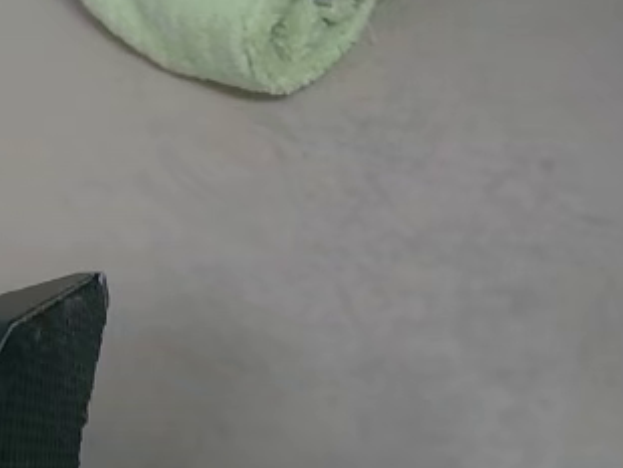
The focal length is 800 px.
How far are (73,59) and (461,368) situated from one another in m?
0.19

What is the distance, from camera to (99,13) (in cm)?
29.2

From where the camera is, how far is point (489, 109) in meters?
0.28

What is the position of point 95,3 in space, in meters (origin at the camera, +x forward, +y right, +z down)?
(0.290, -0.080, -0.085)

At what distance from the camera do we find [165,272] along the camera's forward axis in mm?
235

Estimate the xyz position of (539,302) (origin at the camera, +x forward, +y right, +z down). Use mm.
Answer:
(232, 66, 20)

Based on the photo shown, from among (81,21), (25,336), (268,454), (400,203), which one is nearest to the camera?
(25,336)

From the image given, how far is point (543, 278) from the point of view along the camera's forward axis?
237mm

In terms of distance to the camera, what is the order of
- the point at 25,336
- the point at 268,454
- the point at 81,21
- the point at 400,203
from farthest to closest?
the point at 81,21, the point at 400,203, the point at 268,454, the point at 25,336

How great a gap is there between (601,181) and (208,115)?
0.442 feet

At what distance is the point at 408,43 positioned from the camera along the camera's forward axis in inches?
12.02

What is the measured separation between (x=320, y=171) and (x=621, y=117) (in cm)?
11.1

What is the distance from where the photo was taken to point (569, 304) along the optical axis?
0.23 meters

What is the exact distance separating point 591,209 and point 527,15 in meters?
0.10

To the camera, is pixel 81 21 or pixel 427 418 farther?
pixel 81 21

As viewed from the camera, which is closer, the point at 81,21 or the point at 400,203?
the point at 400,203

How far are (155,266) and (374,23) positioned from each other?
0.14 metres

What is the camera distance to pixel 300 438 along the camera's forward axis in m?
0.20

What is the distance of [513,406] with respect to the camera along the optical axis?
0.690 feet

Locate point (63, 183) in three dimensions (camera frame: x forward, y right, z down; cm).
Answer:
(25.8, -8.1, -1.6)

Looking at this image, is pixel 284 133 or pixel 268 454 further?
pixel 284 133

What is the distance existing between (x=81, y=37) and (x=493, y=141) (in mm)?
163

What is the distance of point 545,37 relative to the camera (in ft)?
1.01
